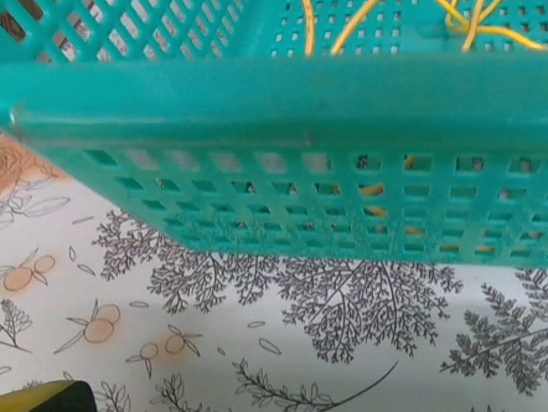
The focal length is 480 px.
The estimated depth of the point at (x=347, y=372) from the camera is 14.8 cm.
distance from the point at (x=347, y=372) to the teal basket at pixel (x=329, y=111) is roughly 10.4 cm
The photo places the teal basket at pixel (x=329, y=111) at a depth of 6.8 cm.
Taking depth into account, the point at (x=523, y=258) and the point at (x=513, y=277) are 1.3 cm apart.
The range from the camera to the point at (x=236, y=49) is 25.3 cm.
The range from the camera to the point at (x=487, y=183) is 9.9 cm.
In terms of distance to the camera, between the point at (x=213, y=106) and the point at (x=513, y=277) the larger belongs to the point at (x=513, y=277).
